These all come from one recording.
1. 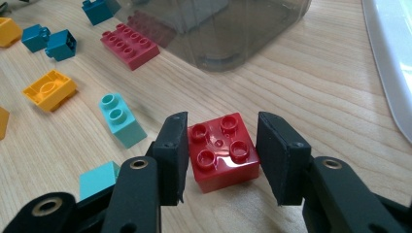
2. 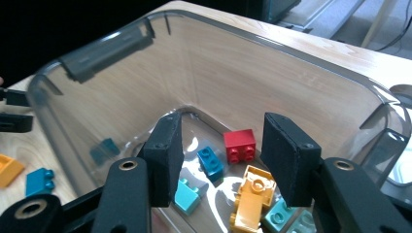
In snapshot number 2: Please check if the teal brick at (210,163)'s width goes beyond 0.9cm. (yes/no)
Yes
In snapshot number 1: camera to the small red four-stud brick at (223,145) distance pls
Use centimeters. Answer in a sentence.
It's about 9.4cm away.
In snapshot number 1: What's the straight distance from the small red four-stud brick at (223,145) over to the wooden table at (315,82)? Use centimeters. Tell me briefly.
roughly 9.1cm
